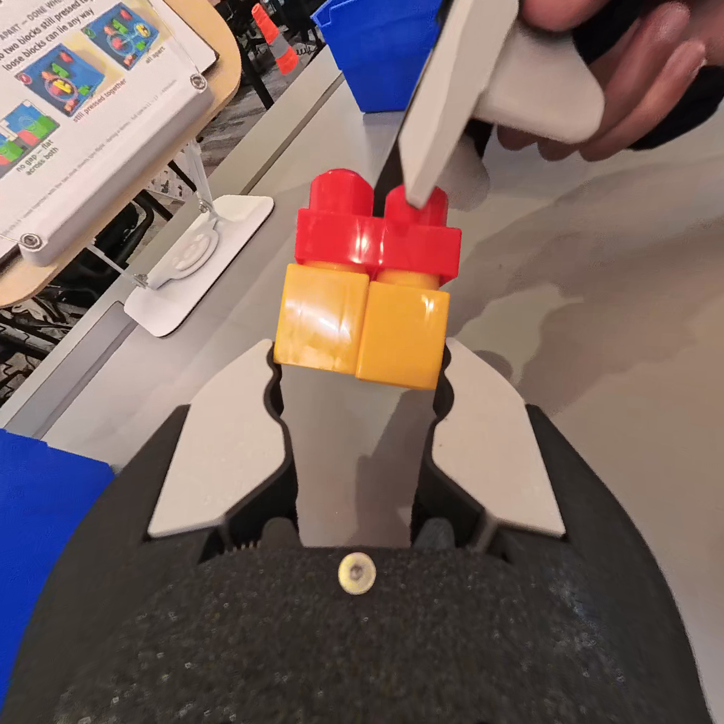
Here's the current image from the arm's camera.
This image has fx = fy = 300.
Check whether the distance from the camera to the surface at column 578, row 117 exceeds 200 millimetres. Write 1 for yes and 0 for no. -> 0
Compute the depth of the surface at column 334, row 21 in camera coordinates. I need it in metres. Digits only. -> 0.318
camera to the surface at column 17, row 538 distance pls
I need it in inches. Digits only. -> 6.0
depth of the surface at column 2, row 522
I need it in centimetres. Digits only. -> 15.6
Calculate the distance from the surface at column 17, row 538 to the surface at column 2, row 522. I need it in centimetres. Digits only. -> 1.3
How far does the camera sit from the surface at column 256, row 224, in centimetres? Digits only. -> 37.9
